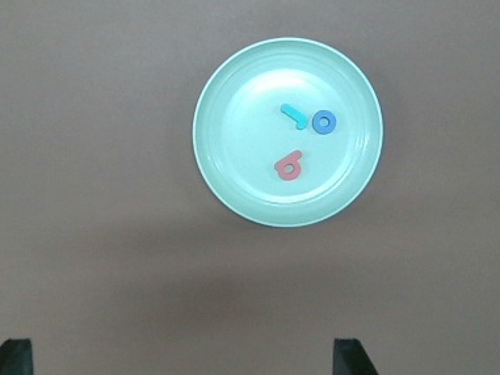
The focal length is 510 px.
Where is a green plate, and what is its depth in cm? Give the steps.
Pixel: (286, 126)
Edges: (193, 132), (382, 132)
Size in pixels = 382 - 193 = 189 px
Actual size ≈ 19.6 cm
Distance = focal length * actual size / size in pixels = 510 * 19.6 / 189 = 52.9 cm
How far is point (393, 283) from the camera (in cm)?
56.6
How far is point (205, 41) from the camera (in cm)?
54.5
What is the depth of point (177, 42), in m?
0.546
